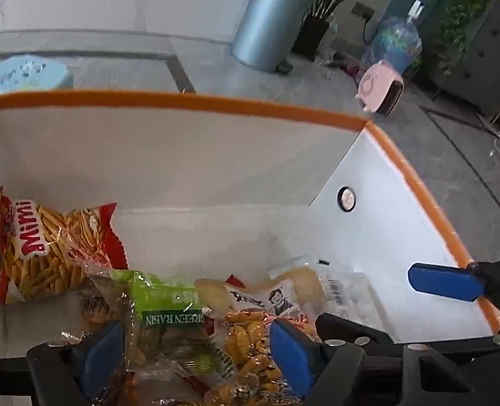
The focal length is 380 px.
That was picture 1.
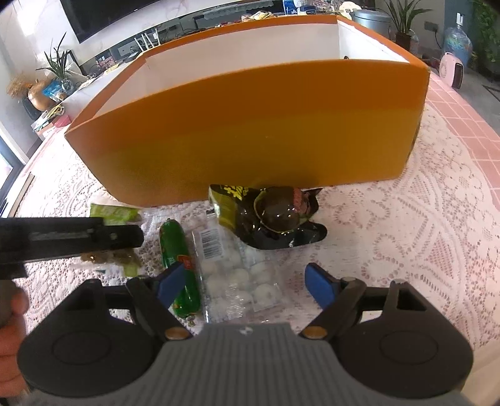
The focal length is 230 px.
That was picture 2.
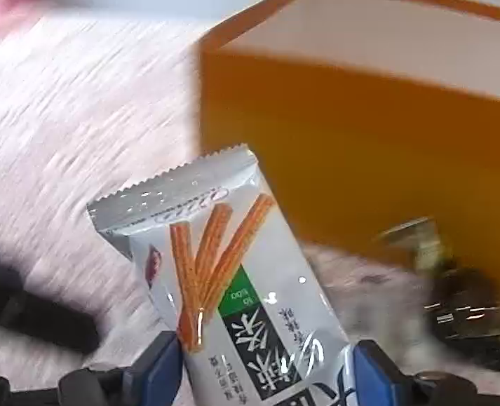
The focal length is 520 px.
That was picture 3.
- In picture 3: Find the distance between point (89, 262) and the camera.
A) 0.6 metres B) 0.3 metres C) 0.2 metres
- B)
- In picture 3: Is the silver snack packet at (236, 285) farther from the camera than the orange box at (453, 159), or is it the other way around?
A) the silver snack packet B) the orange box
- B)
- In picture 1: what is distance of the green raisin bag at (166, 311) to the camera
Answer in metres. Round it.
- 0.2 metres
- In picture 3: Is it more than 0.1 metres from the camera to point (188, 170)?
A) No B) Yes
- B)
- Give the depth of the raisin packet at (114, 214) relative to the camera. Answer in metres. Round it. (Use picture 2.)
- 0.2 metres
